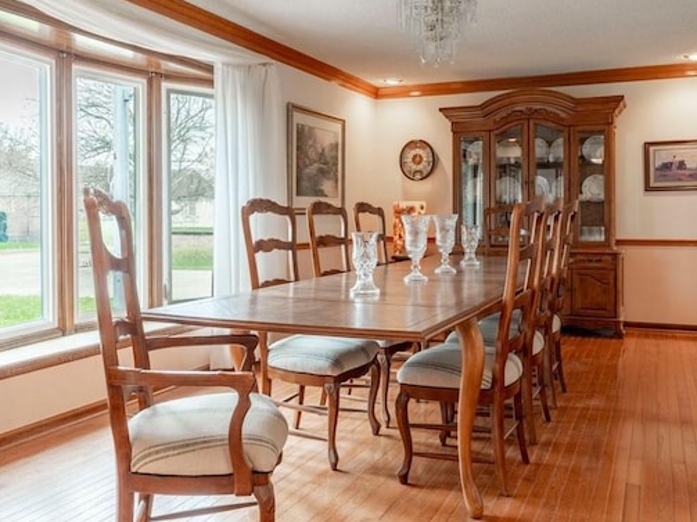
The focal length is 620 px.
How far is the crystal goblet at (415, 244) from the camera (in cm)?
274.4
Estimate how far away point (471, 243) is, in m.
3.71
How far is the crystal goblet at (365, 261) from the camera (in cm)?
245.1
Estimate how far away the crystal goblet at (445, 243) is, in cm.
323.2
